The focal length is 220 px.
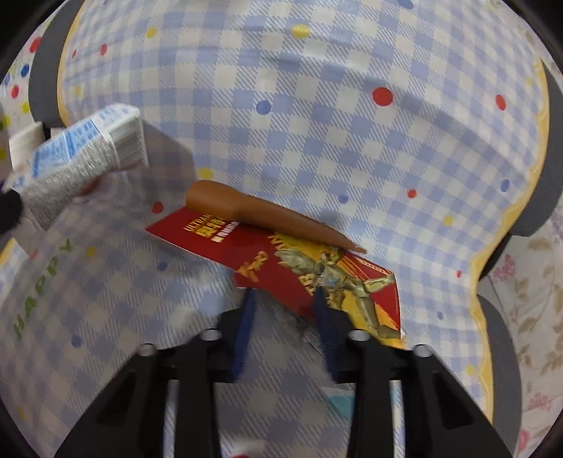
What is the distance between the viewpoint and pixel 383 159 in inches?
6.05

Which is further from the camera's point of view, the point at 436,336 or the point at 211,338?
the point at 436,336

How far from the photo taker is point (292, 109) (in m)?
0.138

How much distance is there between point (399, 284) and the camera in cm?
17.8

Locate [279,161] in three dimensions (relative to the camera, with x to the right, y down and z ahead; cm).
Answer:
(-0.4, -6.5, 17.0)

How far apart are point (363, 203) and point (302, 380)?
5.99 inches

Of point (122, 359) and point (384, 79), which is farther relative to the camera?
point (384, 79)

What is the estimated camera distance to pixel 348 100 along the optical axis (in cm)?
12.6

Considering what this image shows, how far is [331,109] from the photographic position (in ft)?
0.439

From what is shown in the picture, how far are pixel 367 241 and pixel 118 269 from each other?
218 mm

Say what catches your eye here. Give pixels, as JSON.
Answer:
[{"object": "carrot", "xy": [246, 209]}]

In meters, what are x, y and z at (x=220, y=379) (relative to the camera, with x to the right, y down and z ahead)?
(-0.023, 0.050, 0.063)

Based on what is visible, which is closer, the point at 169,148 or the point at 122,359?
the point at 122,359

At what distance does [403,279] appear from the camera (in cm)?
18.3

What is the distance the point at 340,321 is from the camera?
0.292ft

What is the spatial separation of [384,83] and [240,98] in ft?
0.340

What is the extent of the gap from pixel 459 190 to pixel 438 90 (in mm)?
94

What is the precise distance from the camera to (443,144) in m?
0.127
